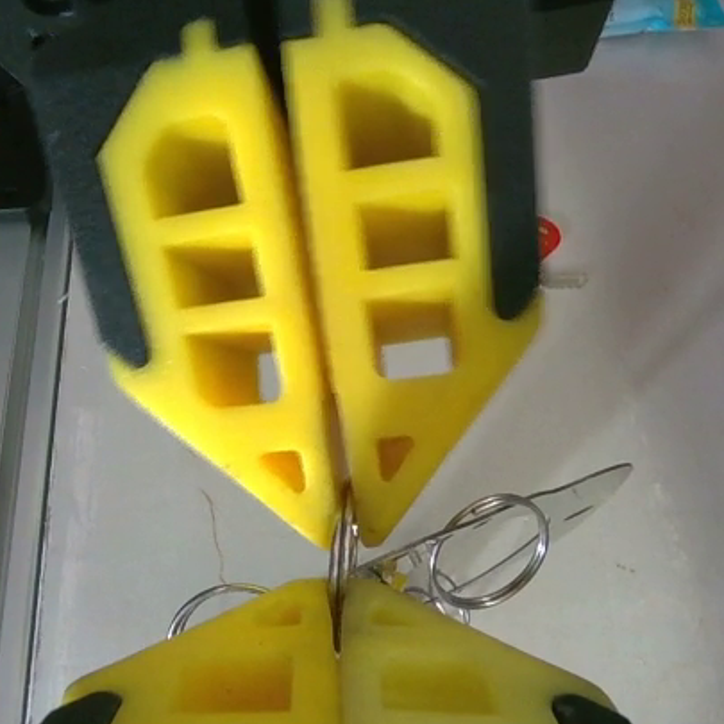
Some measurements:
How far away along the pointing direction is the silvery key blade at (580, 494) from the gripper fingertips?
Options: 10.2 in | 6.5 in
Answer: 6.5 in
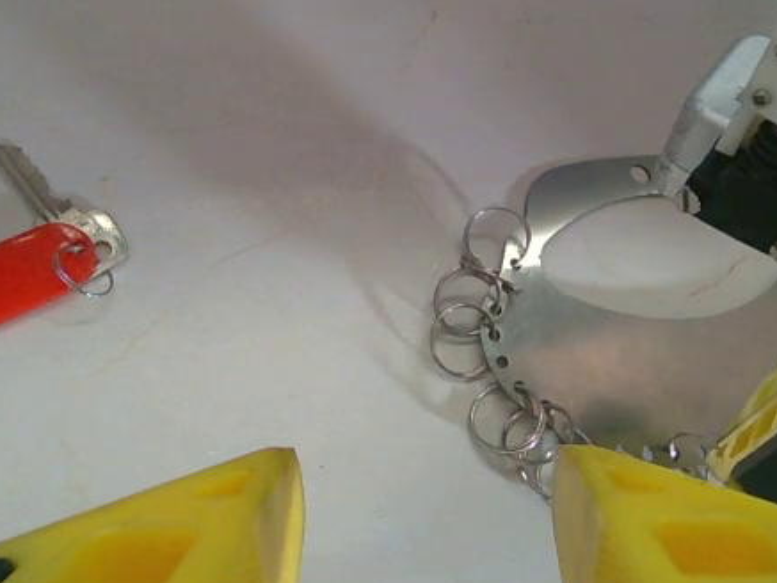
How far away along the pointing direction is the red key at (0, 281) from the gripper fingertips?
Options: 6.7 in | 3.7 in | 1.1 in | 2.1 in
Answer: 3.7 in
